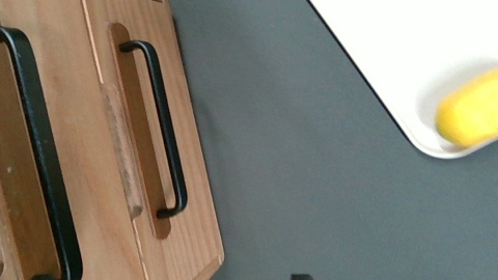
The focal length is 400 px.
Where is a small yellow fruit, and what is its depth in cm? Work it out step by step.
Position in the image: (482, 110)
Edges: (471, 81), (494, 137)
Size in pixels = √((494 − 471)² + (137 − 81)²) = 61 px
Physical size ≈ 5.0 cm
Distance from the camera = focal length × physical size / size in pixels = 400 × 5.0 / 61 = 32.8 cm
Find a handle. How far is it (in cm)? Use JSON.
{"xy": [21, 53], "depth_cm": 23.5}
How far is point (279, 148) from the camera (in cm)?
45.9
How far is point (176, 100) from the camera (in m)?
0.461
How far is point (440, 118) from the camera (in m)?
0.352
